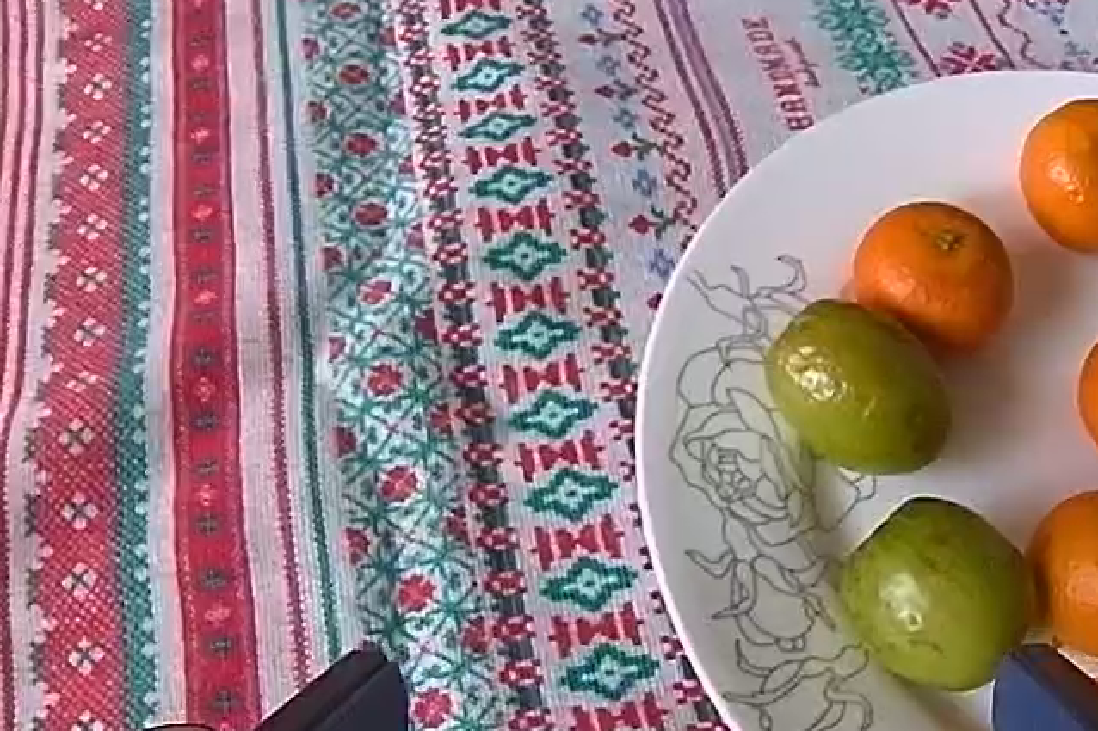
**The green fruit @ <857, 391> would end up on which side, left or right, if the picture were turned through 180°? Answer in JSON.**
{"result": "left"}

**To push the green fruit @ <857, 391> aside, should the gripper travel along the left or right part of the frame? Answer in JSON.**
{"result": "right"}

